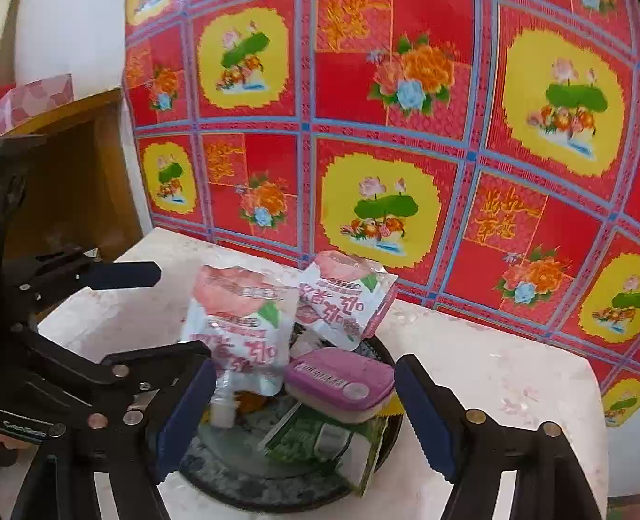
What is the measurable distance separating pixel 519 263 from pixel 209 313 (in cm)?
26.0

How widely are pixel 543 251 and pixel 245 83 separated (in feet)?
1.056

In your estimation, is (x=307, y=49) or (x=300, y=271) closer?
(x=307, y=49)

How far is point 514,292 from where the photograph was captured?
9.31 inches

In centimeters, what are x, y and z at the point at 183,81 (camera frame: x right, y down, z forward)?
(-15.5, -21.4, 26.4)

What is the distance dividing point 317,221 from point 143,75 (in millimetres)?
316

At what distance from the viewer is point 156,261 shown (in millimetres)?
326

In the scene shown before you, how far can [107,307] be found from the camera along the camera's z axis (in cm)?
25.4

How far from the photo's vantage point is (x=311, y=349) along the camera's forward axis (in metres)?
0.182

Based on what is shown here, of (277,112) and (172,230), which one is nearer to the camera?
(277,112)

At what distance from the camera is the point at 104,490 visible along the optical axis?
10.6 centimetres

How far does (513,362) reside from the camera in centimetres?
21.4

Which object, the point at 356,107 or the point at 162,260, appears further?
the point at 162,260

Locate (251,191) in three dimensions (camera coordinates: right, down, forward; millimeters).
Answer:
(-77, -78, 316)

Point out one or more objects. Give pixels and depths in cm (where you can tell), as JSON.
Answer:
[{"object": "dark bowl", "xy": [259, 488], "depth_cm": 12.7}, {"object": "green packet", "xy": [306, 436], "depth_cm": 13.5}, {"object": "purple tin", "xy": [339, 382], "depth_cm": 13.9}, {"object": "wooden cabinet", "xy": [66, 178]}]

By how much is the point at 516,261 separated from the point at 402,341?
13.2 cm

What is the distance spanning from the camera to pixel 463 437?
2.49 inches

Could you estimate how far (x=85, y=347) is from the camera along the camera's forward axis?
205 mm
